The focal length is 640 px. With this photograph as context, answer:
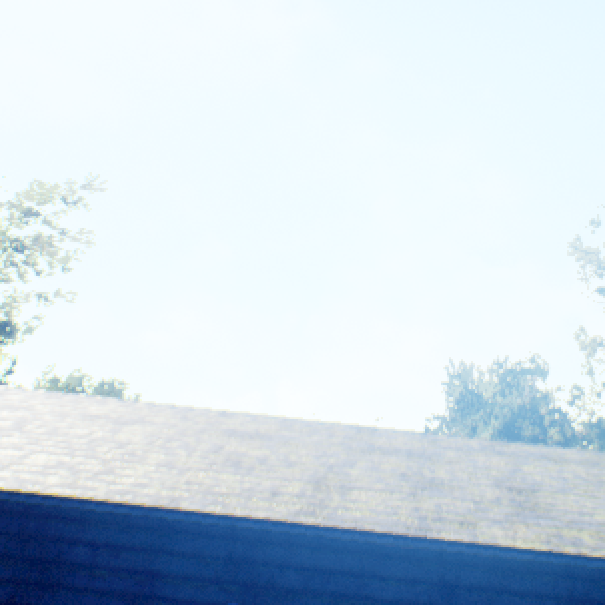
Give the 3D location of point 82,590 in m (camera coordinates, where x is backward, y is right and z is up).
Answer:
(-9.74, -2.56, -3.47)

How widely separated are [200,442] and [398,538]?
4.98m

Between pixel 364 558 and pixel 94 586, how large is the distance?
3.42 meters

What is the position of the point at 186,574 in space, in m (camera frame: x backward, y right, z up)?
(-9.56, -1.30, -3.35)

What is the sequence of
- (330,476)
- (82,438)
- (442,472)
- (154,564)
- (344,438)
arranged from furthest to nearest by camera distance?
(344,438), (82,438), (442,472), (330,476), (154,564)

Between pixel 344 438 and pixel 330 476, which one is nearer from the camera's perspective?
pixel 330 476

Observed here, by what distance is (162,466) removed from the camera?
34.1 feet

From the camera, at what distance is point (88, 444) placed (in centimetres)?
1149

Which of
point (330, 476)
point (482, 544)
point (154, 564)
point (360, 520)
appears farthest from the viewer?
point (330, 476)

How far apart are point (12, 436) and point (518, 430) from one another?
73.5 m

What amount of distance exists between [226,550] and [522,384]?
69.8m

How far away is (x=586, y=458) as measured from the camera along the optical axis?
12929 millimetres

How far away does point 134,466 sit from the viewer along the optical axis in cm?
1030

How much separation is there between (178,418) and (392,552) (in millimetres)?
6320

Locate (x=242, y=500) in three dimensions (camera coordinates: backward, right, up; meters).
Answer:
(-8.93, -0.59, -2.36)

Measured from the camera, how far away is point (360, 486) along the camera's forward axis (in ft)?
32.4

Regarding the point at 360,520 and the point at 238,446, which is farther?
the point at 238,446

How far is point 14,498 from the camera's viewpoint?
902 centimetres

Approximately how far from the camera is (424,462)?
38.3ft

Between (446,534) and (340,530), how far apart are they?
4.05ft

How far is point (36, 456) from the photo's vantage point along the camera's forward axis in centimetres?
1056

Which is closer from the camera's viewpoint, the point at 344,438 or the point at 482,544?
the point at 482,544

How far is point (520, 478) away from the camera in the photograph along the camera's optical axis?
10.9 meters
